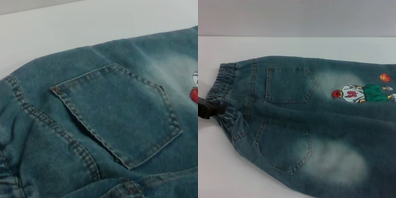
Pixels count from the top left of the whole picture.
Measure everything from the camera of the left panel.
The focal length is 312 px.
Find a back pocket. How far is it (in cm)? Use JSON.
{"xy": [121, 114], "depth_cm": 38.7}
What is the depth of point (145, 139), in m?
0.37
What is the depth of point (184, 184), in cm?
32.5
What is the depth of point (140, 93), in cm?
41.9
